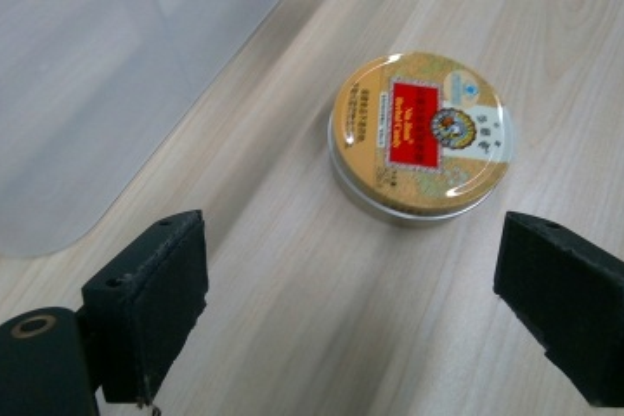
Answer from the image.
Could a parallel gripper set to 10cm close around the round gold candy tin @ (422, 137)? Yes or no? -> Yes
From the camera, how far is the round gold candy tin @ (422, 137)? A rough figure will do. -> Around 6in
